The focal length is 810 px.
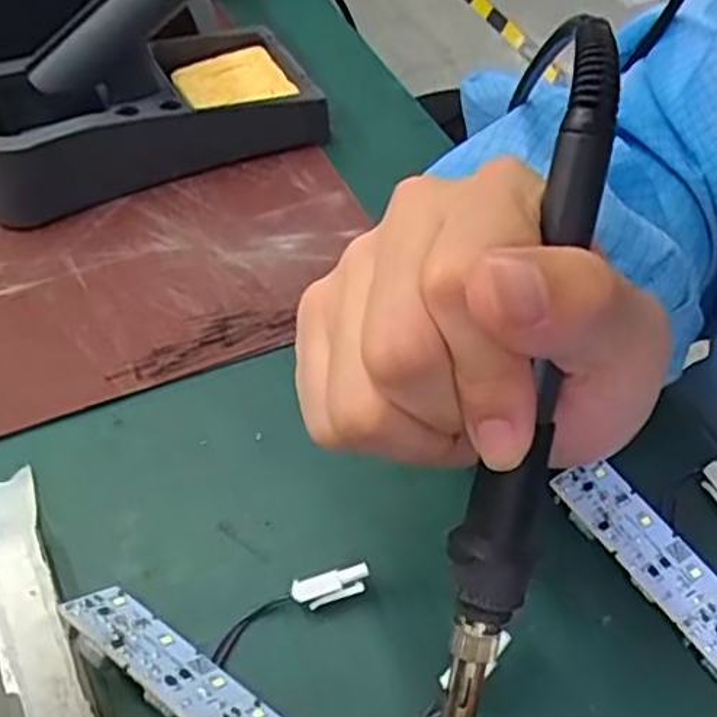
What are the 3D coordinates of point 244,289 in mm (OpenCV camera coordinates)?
(-51, -31, 366)

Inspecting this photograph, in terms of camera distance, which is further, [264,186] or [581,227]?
[264,186]

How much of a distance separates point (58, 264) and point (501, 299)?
0.912 ft

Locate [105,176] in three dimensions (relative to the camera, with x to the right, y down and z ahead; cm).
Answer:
(-11.9, -8.6, 39.0)

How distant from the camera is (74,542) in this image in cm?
29.1

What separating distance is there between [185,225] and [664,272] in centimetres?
22.7

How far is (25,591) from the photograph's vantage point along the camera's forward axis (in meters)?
0.272

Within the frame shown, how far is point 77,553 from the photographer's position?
0.287 metres

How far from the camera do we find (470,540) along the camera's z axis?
0.636ft

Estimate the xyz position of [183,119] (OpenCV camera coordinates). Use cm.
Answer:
(-8.2, -11.3, 39.1)

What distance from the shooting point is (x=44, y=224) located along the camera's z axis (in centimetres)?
39.3

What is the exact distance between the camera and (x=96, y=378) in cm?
34.1

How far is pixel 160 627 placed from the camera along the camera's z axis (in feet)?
0.864

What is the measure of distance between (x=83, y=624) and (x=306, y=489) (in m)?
0.089

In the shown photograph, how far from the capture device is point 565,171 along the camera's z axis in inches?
7.19

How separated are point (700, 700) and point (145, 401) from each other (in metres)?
0.230

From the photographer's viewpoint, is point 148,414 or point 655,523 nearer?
point 655,523

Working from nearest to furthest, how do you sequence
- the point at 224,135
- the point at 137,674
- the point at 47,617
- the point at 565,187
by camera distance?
the point at 565,187, the point at 137,674, the point at 47,617, the point at 224,135

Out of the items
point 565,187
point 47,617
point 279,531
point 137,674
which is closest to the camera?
point 565,187

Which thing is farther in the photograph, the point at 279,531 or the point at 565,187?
the point at 279,531

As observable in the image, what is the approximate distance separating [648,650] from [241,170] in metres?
0.292

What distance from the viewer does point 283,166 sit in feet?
1.381
